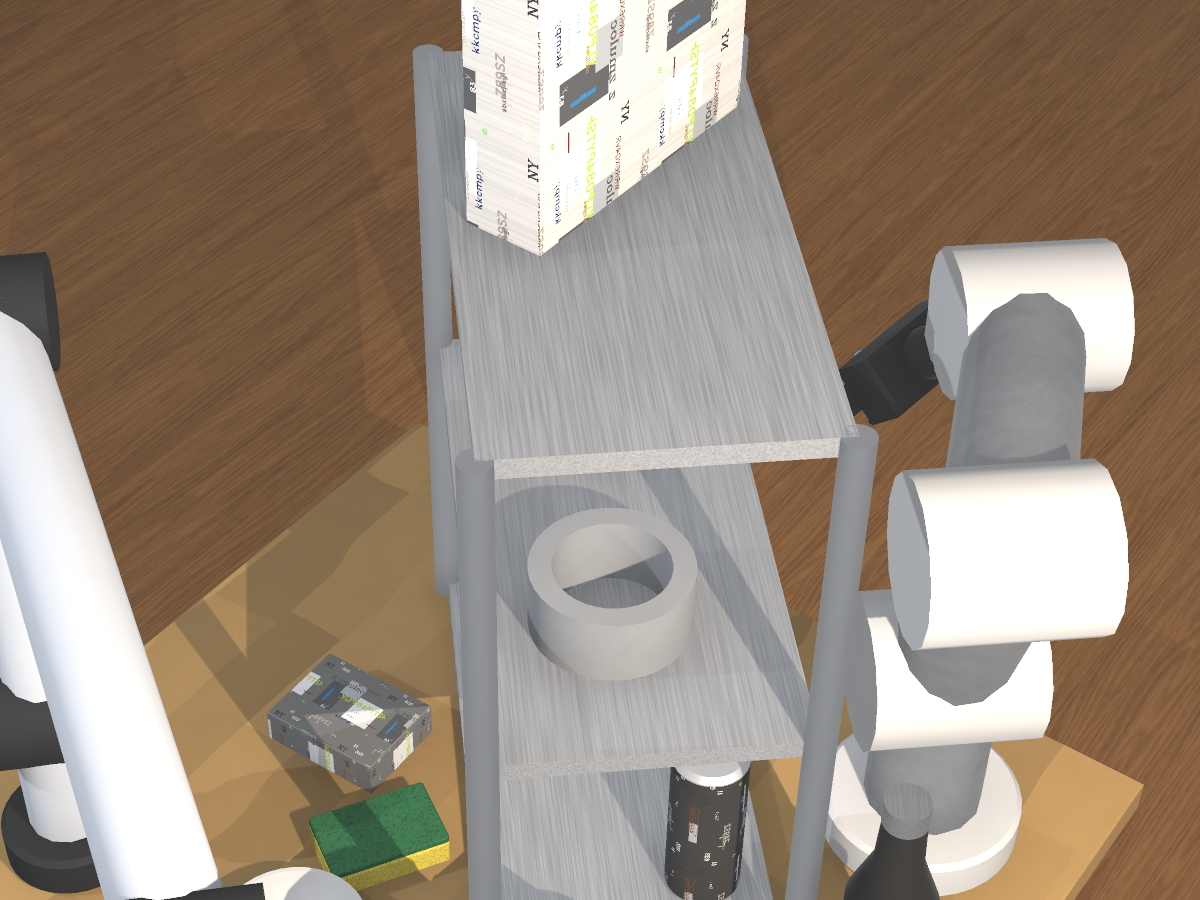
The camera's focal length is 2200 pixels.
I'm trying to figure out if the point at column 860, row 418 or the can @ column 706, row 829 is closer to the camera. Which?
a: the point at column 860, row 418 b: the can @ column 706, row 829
b
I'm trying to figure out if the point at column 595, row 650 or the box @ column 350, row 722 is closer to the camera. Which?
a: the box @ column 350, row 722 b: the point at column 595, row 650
b
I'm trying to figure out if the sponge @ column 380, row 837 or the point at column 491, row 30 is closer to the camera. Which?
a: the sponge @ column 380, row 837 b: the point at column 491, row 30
b
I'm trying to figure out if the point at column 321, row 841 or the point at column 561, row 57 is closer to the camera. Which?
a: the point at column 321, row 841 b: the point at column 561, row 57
b
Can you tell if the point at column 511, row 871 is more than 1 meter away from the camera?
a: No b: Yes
b
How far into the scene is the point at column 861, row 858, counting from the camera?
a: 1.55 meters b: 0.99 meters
a
